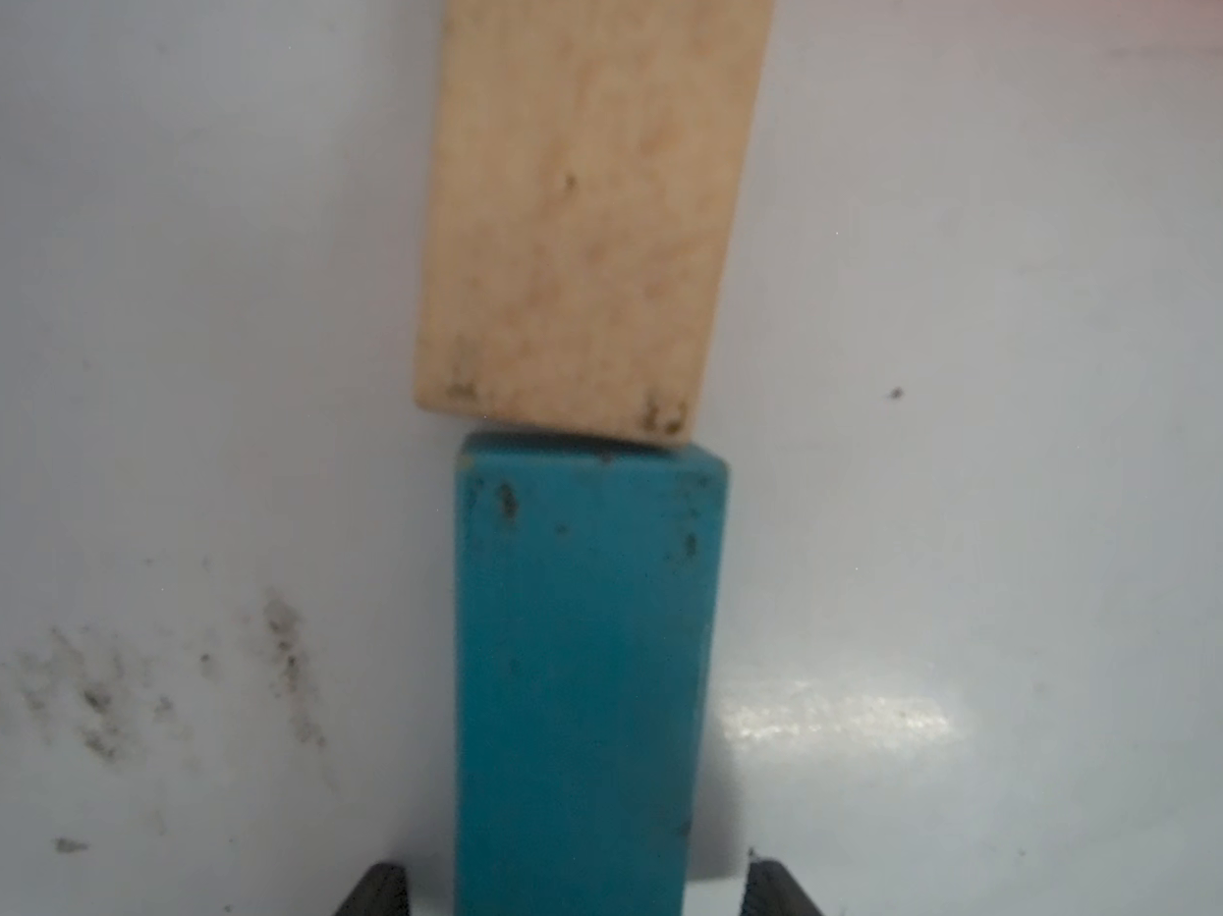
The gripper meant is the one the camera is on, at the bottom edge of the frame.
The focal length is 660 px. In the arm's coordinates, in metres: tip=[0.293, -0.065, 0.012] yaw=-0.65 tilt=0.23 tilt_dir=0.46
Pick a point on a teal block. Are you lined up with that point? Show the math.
Teal block: at (589, 525)
Where the gripper would land: (578, 902)
Gap right in the image: about 0.000 m
Gap up in the image: about 0.056 m
Image right, in the arm's axes = (cos(yaw), sin(yaw)) = (cos(-0.65), sin(-0.65)) = (0.796, -0.605)
Image up, in the arm's axes = (-sin(yaw), cos(yaw)) = (0.605, 0.796)
Move = gap right * image right + gap up * image up = 0.000 * (0.796, -0.605) + 0.056 * (0.605, 0.796) = (0.034, 0.045) m
New position = tip + move = (0.293, -0.065) + (0.034, 0.045) = (0.327, -0.020) m
Length of the move = sqrt(0.034^2 + 0.045^2) = 0.056 m
Lined up (within 0.02 m)? 0.056 >= 0.02, so no
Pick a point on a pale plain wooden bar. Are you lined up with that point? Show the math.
Pale plain wooden bar: at (602, 55)
Where the gripper would land: (578, 902)
Gap right in the image: about 0.001 m
Gap up in the image: about 0.096 m
Image right, in the arm's axes = (cos(yaw), sin(yaw)) = (cos(-0.65), sin(-0.65)) = (0.796, -0.605)
Image up, in the arm's axes = (-sin(yaw), cos(yaw)) = (0.605, 0.796)
Move = gap right * image right + gap up * image up = 0.001 * (0.796, -0.605) + 0.096 * (0.605, 0.796) = (0.059, 0.076) m
New position = tip + move = (0.293, -0.065) + (0.059, 0.076) = (0.352, 0.011) m
Length of the move = sqrt(0.059^2 + 0.076^2) = 0.096 m
Lined up (within 0.02 m)? 0.096 >= 0.02, so no
